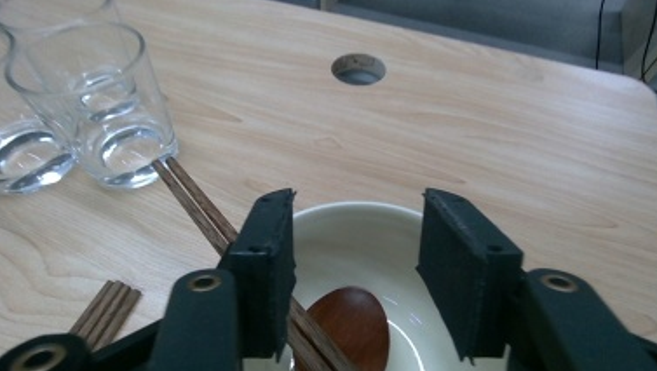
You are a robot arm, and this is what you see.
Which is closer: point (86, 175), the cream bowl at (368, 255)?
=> The cream bowl at (368, 255) is nearer the lens.
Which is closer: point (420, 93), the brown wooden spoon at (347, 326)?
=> The brown wooden spoon at (347, 326) is nearer the lens.
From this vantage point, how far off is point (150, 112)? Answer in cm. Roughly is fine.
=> Somewhere near 24 cm.
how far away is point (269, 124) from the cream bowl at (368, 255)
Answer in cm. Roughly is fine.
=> ~16 cm
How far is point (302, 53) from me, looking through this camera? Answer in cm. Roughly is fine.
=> Roughly 36 cm.
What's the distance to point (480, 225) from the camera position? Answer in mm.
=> The depth is 83 mm.
